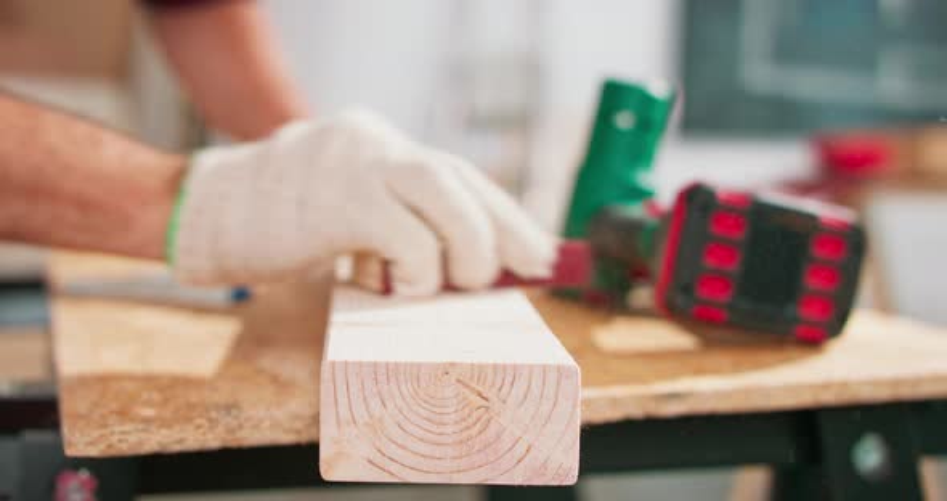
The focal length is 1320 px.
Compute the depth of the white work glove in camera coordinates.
About 23.8 inches.
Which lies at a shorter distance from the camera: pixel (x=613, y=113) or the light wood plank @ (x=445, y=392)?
The light wood plank @ (x=445, y=392).
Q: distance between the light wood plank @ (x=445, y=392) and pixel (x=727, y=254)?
About 8.5 inches.
